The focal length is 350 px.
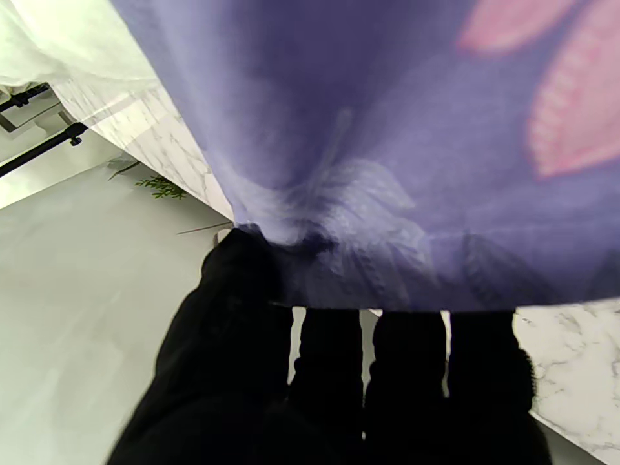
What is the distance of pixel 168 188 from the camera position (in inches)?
27.90

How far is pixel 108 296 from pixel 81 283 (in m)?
0.056

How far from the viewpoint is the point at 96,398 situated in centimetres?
38.7

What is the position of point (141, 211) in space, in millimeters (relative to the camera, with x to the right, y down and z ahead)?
(-307, -38, 653)

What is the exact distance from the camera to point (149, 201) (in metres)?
0.679

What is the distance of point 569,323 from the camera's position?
239 mm

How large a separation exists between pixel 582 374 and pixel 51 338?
1.871ft

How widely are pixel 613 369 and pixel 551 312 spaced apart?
5.8 cm

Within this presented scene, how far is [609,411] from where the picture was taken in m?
0.266

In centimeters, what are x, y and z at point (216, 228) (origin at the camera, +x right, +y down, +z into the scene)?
(-15.9, -0.6, 60.4)

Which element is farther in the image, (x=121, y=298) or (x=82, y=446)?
(x=121, y=298)

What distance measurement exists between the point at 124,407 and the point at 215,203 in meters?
0.299

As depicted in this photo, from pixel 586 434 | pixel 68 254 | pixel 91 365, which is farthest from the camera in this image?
pixel 68 254

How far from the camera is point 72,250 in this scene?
1.891ft

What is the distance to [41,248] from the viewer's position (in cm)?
59.0

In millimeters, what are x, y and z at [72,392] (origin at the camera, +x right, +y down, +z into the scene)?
(-266, 180, 392)

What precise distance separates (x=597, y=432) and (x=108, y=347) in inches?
20.48

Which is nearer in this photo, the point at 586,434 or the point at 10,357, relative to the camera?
the point at 586,434

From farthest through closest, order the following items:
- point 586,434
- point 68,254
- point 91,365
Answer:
point 68,254
point 91,365
point 586,434

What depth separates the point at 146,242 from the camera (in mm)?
583

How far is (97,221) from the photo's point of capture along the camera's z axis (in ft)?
2.088

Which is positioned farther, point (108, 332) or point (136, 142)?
point (136, 142)

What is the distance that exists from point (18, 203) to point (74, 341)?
46.1 centimetres
